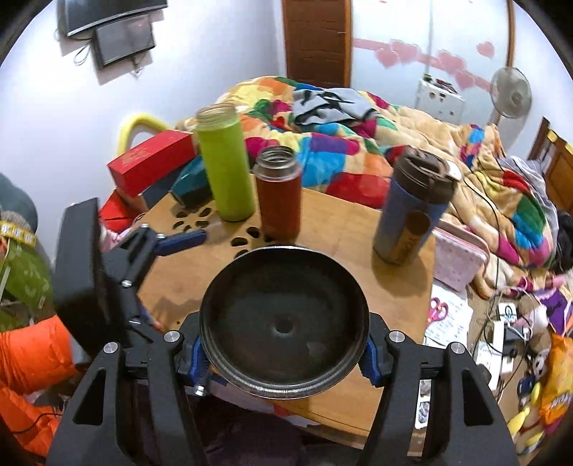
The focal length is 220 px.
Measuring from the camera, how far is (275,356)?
0.085 meters

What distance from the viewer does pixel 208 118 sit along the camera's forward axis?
0.785ft

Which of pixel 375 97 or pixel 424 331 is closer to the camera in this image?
pixel 424 331

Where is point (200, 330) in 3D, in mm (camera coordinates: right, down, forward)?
(-33, 38, 81)

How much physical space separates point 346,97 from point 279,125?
0.311 m

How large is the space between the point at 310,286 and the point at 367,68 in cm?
226.3

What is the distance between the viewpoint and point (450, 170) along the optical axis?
190mm

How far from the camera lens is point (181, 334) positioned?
0.078 meters

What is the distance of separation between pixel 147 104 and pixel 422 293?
1701 millimetres

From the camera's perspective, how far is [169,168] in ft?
2.062

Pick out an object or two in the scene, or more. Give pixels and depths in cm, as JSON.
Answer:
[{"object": "multicoloured blanket", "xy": [340, 151], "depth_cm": 55.2}]

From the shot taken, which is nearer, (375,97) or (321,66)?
(375,97)

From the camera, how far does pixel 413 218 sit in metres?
0.220

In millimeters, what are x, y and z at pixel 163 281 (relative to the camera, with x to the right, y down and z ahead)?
(-176, 65, 293)

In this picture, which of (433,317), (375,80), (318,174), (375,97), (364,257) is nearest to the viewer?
(364,257)

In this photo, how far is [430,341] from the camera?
1.197 ft

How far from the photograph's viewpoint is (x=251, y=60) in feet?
5.991

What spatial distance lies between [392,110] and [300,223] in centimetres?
99.5
